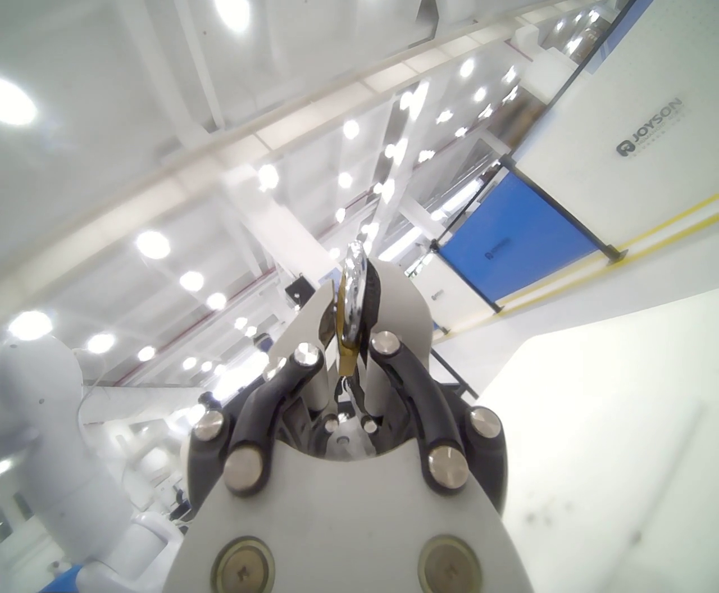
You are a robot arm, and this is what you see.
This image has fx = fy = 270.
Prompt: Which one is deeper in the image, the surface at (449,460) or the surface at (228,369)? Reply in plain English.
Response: Between the surface at (228,369) and the surface at (449,460), the object deeper in the scene is the surface at (228,369).

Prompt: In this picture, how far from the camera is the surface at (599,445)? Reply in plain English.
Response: The depth at the surface at (599,445) is 0.29 m.

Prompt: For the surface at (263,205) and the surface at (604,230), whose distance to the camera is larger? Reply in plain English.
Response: Looking at the surface at (263,205) and the surface at (604,230), the one further back is the surface at (263,205).

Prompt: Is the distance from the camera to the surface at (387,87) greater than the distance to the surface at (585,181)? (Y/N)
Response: Y

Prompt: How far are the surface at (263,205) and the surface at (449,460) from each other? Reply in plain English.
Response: Measured in 3D, the distance from the surface at (263,205) to the surface at (449,460) is 3.58 m.

